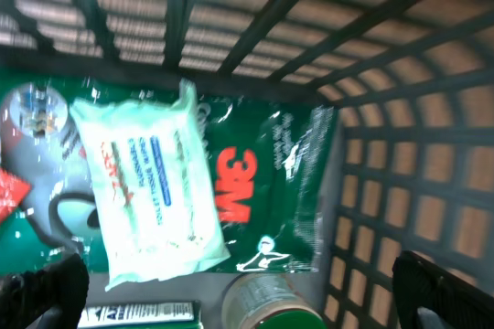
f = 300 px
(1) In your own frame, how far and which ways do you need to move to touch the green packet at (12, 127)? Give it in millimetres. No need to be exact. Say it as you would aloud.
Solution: left: one hundred thirty-seven millimetres, up: fifteen millimetres, forward: ninety-eight millimetres
